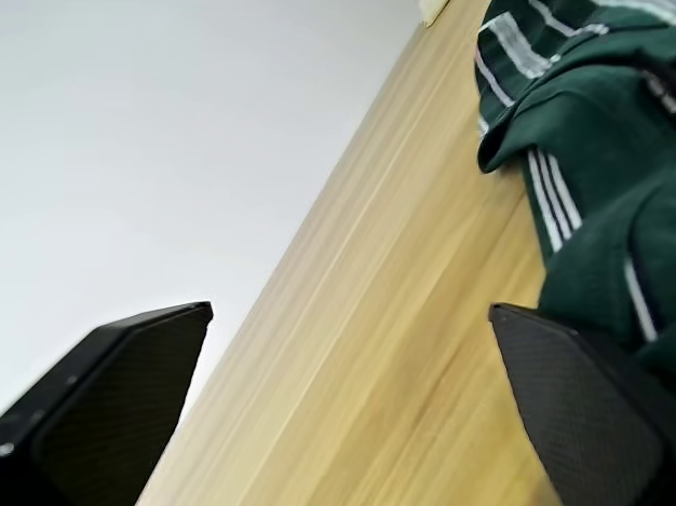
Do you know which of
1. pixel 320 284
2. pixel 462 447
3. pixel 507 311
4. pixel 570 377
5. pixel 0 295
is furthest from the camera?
pixel 0 295

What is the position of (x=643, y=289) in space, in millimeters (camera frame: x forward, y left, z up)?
(83, -80, -10)

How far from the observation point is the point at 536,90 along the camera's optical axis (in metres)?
0.158

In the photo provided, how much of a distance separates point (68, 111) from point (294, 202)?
37.0 cm

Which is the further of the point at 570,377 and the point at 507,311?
the point at 507,311

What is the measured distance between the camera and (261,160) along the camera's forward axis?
618 mm

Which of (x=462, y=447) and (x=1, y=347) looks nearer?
(x=462, y=447)

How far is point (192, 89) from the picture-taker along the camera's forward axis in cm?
57.1

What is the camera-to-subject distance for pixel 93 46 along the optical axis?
524 mm

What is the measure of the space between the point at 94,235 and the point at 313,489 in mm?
557

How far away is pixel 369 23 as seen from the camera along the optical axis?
0.651 meters

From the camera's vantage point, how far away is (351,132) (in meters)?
0.661

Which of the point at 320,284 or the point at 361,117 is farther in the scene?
the point at 361,117

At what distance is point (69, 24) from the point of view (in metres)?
0.511

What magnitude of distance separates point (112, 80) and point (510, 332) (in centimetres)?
66.9

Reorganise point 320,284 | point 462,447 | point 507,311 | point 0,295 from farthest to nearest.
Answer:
1. point 0,295
2. point 320,284
3. point 462,447
4. point 507,311

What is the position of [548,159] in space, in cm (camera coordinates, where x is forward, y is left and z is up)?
(14.0, -9.0, 4.0)

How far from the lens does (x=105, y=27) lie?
526 millimetres

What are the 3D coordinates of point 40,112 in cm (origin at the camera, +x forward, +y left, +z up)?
(51.1, 44.9, 21.1)

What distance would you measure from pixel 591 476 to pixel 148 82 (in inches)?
26.90

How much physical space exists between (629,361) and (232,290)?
62.6 cm

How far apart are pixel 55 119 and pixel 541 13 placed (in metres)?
0.641

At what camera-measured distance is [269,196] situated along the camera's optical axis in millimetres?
630
